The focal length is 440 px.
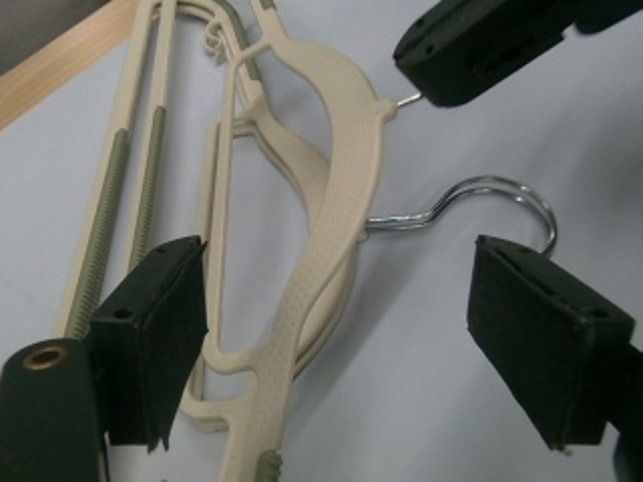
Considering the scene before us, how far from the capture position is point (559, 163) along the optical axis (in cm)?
20.6

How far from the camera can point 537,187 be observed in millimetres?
200

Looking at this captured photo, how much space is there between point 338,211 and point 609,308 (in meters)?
0.08

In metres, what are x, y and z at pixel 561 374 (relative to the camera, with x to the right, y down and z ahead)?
(0.040, 0.022, 0.074)

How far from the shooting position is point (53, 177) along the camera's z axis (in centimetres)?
23.3

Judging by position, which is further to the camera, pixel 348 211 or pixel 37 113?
pixel 37 113

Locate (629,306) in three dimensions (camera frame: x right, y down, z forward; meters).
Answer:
(0.114, 0.024, 0.168)

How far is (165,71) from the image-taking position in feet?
0.89

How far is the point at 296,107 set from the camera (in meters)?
0.24

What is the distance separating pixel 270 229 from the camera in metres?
0.20

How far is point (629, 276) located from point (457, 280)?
6.4 centimetres

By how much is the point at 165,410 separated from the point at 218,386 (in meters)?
0.09

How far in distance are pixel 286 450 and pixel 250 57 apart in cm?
21.1

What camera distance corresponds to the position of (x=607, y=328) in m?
0.07

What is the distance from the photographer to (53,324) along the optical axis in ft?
0.61

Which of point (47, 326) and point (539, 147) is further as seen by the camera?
point (539, 147)

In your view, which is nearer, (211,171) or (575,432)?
(575,432)
